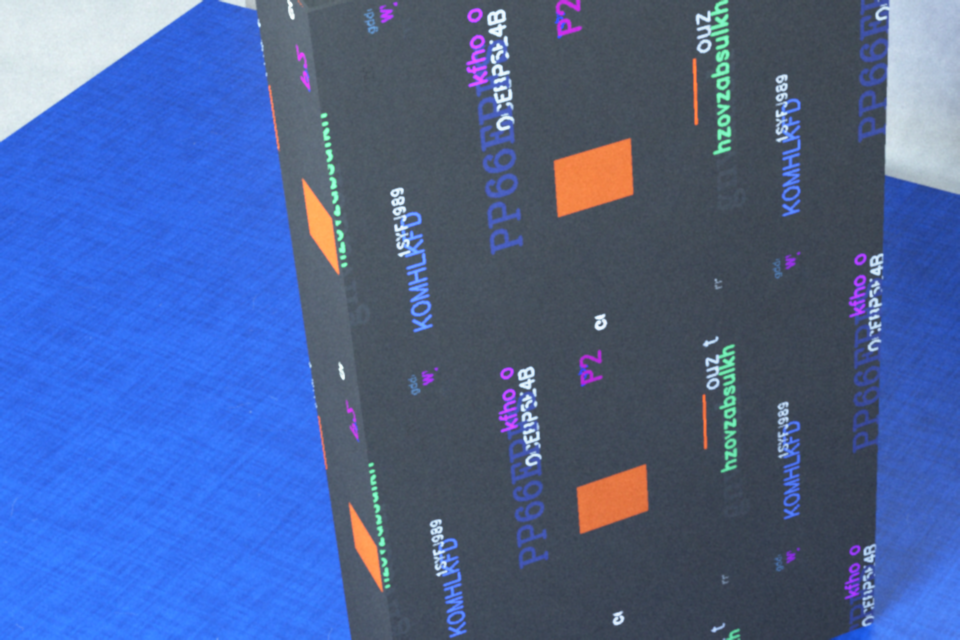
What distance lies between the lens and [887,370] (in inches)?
39.00

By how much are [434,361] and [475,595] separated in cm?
9.8

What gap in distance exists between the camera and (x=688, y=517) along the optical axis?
0.801 m

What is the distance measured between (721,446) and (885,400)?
204 mm

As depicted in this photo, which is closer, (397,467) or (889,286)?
(397,467)

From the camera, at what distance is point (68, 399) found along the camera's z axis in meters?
1.019

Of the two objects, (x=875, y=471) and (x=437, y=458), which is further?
(x=875, y=471)

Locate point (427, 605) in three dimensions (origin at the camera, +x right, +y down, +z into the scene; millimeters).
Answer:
(-17, 93, 774)

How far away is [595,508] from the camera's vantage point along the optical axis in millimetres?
781

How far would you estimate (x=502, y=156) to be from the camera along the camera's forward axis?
69.1 centimetres

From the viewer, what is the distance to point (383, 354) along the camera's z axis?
71.2 cm

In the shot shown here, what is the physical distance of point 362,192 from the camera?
2.225ft

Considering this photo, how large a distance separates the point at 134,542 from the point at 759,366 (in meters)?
0.289

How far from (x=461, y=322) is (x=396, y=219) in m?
0.046

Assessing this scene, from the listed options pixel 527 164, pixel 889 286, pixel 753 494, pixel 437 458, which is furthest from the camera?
pixel 889 286

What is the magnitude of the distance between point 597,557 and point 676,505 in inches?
1.25

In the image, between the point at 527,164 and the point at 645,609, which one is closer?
the point at 527,164

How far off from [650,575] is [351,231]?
0.633ft

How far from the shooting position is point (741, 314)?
2.499ft

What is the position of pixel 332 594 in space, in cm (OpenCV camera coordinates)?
(-5.6, 10.5, 90.5)

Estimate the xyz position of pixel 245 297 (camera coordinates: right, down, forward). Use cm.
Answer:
(-10.6, -1.0, 107.0)

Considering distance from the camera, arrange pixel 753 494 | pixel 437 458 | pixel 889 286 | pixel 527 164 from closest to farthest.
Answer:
pixel 527 164 < pixel 437 458 < pixel 753 494 < pixel 889 286

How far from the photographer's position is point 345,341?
2.338 ft
